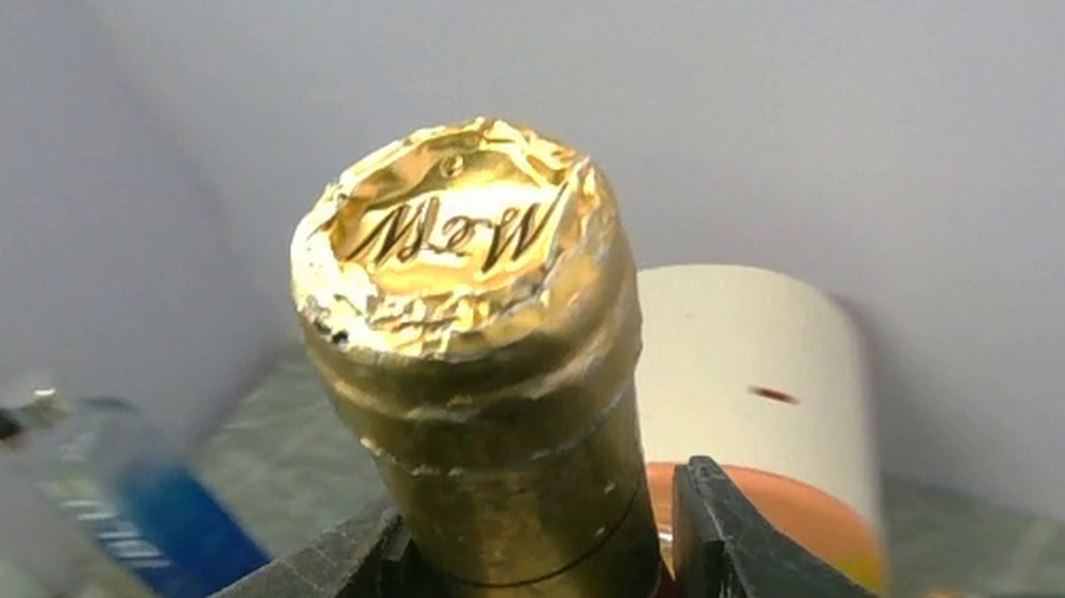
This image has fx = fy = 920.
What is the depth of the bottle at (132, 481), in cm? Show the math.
True size: about 7.9 cm
Edge pixels: (86, 531), (171, 442)
Apparent size = sqrt((171 - 86)^2 + (531 - 442)^2) = 123 px
Depth = focal length * true size / apparent size = 920 * 7.9 / 123 = 59.1 cm
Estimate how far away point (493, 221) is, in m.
0.085
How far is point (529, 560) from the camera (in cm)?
10.5
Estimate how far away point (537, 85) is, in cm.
63.1
